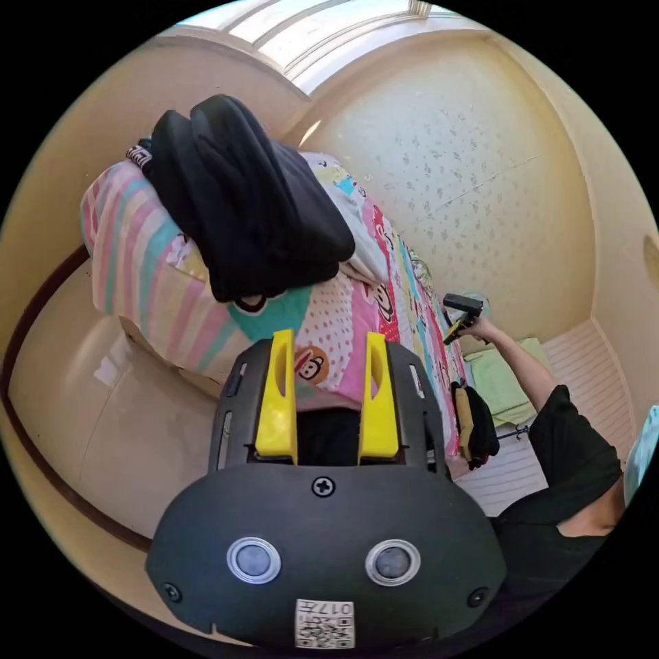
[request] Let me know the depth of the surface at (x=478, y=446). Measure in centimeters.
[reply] About 69.9 centimeters.
